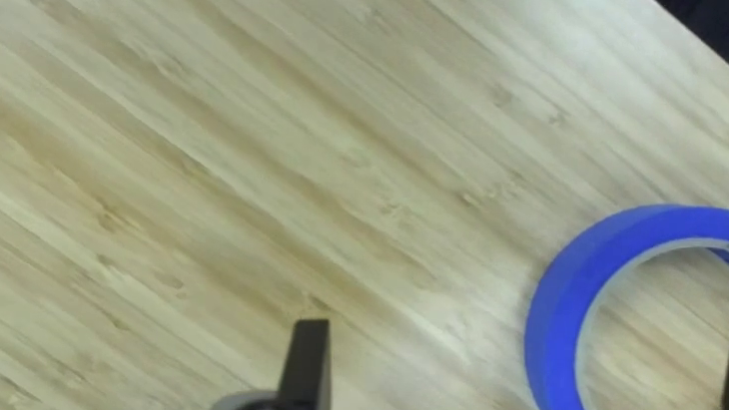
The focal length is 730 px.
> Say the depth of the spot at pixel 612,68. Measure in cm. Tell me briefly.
Roughly 26.2 centimetres.
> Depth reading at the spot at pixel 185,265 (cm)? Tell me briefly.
Depth: 25.8 centimetres.
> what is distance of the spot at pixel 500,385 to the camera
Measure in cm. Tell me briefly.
Maybe 26.5 centimetres.
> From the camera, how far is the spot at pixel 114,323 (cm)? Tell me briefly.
Close to 25.8 centimetres.
